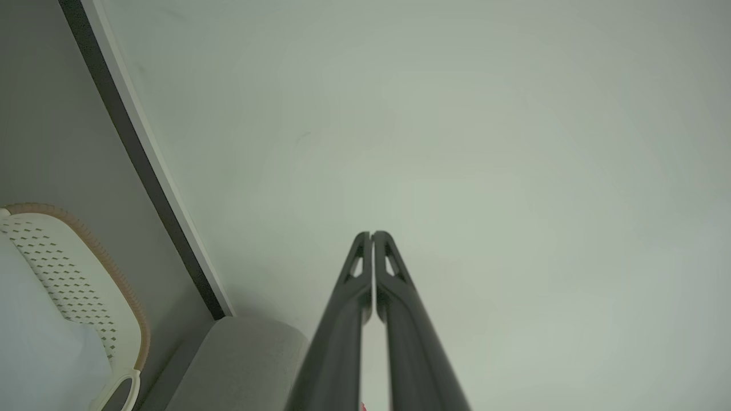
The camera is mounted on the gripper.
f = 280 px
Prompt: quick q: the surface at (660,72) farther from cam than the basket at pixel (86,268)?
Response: yes

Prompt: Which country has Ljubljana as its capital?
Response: Slovenia

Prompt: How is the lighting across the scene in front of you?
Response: The lighting is soft and rather dim, with a slight greenish tint.

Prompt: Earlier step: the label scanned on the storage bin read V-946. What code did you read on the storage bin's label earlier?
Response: V-946

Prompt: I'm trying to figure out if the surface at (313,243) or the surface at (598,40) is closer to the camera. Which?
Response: the surface at (598,40)

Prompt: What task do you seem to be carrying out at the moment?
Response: The task isn't clear from this view, as the gripper is just pointing towards a plain pale surface.

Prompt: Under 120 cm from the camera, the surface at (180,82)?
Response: yes

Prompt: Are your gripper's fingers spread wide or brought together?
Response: Brought together, nearly closed

